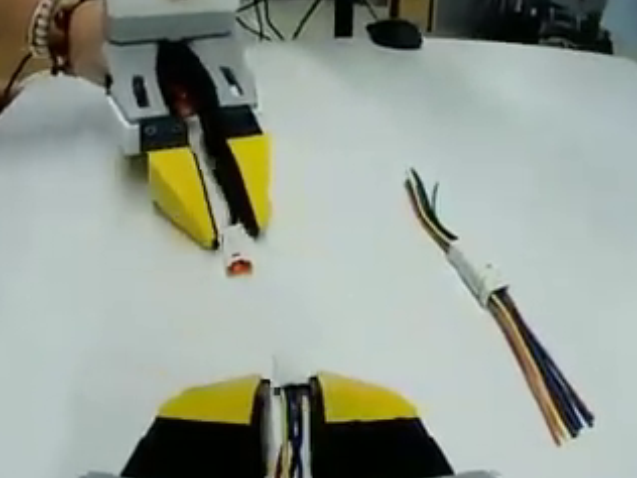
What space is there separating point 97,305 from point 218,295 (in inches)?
1.94

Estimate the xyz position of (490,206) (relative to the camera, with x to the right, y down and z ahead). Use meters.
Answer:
(0.096, -0.016, 0.223)

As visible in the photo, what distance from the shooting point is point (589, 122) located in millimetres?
355

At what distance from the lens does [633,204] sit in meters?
0.233

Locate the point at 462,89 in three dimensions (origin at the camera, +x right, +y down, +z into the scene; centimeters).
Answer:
(14.9, -14.7, 39.6)

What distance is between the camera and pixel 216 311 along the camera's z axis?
0.514ft

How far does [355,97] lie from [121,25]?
0.214 metres

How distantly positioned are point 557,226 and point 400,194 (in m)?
0.092

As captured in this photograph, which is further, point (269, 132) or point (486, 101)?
point (486, 101)

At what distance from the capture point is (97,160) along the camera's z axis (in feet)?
0.818

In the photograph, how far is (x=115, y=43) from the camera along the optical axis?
0.204 m

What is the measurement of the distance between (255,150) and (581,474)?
194mm

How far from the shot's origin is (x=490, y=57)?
1.782 ft

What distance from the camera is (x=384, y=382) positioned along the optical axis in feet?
0.444

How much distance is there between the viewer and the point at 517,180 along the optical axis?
0.249 metres

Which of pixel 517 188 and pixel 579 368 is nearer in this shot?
pixel 579 368

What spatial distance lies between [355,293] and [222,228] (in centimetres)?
7.1

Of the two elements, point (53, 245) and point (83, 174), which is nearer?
point (53, 245)

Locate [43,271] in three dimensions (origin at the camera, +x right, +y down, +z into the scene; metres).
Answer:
(-0.122, 0.018, 0.163)

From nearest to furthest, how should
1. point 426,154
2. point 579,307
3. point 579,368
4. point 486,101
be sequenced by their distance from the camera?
point 579,368
point 579,307
point 426,154
point 486,101

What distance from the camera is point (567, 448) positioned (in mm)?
110

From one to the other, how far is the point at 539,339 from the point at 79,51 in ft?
1.006

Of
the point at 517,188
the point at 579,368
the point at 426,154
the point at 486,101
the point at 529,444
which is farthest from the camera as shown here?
the point at 486,101
